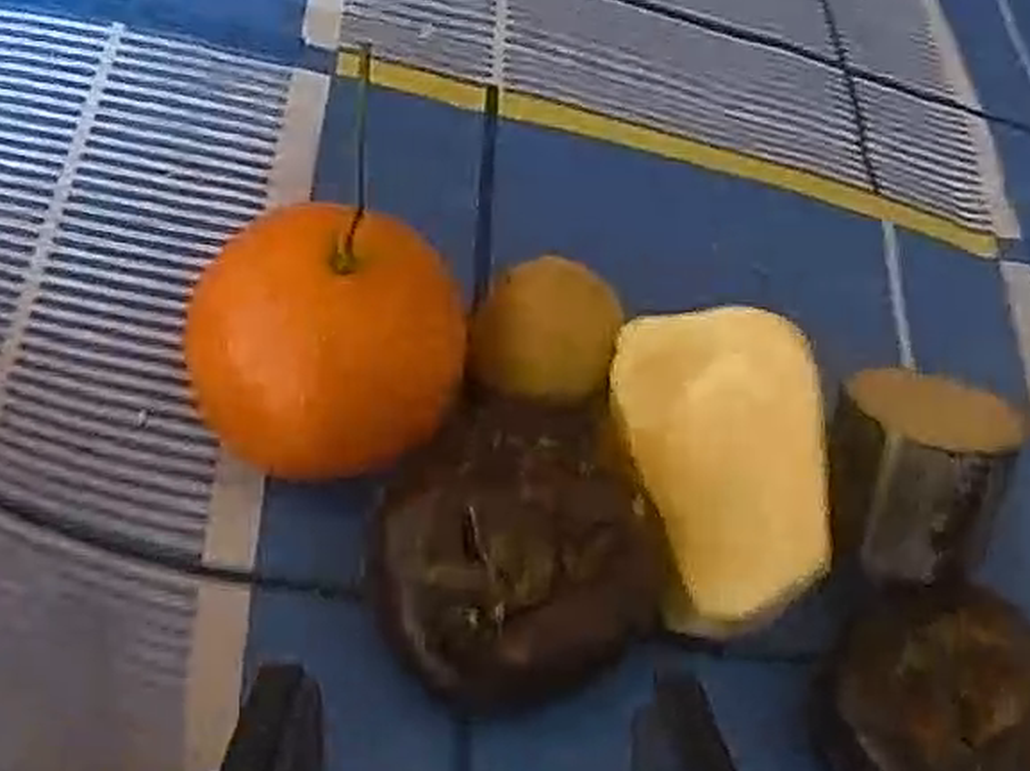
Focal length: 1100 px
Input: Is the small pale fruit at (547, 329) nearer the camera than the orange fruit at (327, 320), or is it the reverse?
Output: the orange fruit
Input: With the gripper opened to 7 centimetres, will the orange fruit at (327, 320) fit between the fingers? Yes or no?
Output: yes
